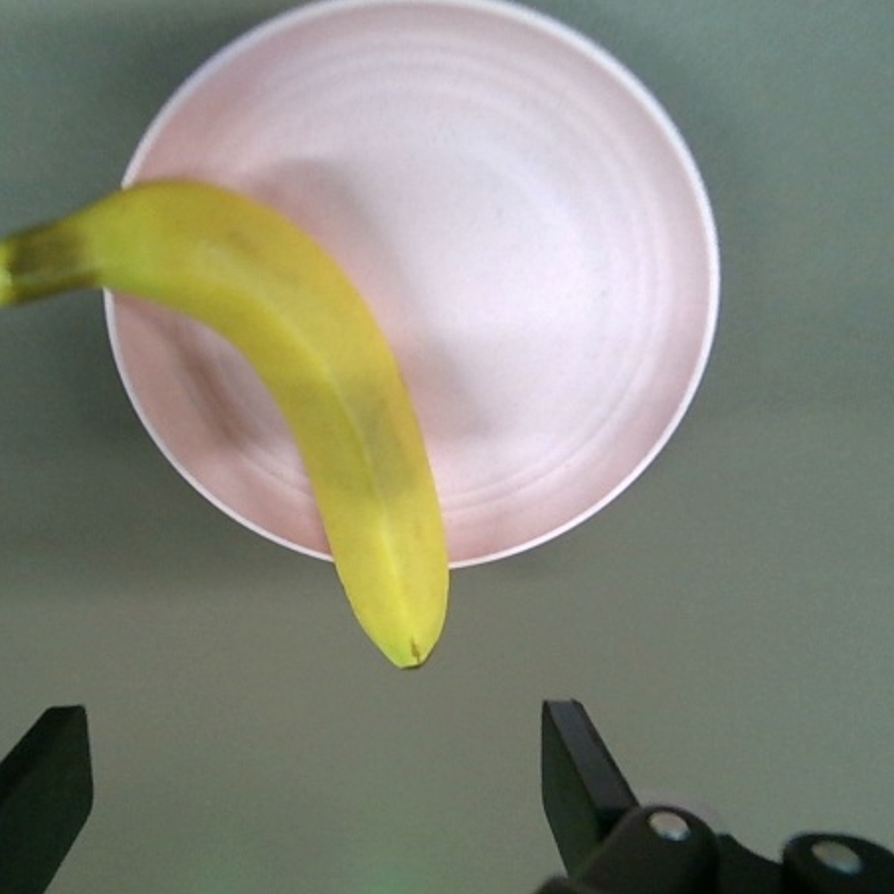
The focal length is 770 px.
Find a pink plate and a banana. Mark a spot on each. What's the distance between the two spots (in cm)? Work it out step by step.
Pink plate: pixel (505, 192), depth: about 24.3 cm
Banana: pixel (196, 248), depth: about 22.4 cm
Difference in the image plane: about 9.7 cm
Depth difference = 24.3 - 22.4 = 1.9 cm
Total distance = sqrt(difference in the image plane^2 + depth difference^2) = sqrt(9.7^2 + 1.9^2) = 9.9 cm
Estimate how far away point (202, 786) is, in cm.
40.8
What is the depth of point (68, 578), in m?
0.344
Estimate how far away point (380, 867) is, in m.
0.433
